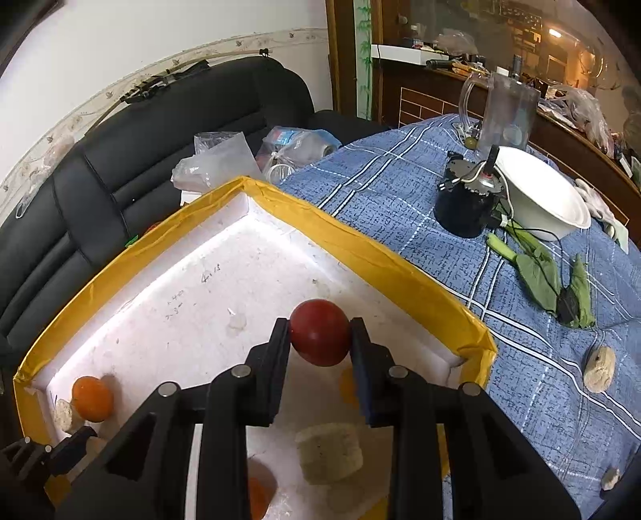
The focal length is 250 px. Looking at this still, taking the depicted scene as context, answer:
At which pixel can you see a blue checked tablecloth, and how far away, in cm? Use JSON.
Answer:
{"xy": [401, 192], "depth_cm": 22.2}

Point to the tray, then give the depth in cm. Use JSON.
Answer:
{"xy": [361, 256], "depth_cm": 14.1}

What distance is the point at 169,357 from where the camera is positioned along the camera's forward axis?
128 mm

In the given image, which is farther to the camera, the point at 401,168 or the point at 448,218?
the point at 401,168

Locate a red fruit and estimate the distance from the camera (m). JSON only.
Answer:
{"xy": [319, 332], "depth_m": 0.095}

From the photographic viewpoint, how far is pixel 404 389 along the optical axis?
0.066 metres

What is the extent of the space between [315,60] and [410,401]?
4.426 feet

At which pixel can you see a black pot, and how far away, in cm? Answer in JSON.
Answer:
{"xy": [467, 208], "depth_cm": 16.3}

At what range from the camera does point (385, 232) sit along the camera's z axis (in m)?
0.193

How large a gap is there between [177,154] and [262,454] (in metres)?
0.777

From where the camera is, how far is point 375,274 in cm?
13.9

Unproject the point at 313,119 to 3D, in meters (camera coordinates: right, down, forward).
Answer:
(-0.015, -0.569, 0.855)

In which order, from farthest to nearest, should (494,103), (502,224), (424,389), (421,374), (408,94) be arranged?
(408,94), (494,103), (502,224), (421,374), (424,389)

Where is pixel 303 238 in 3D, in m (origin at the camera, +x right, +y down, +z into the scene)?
(-0.009, -0.017, 0.168)

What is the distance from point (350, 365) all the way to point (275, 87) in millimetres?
929

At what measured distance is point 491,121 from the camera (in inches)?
8.59

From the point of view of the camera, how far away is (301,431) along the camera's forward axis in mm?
106

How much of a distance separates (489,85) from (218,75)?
786 mm

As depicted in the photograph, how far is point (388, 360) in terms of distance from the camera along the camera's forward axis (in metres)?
0.083

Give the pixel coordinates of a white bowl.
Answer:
(537, 196)

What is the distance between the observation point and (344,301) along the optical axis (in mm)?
151

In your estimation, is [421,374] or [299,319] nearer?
[299,319]
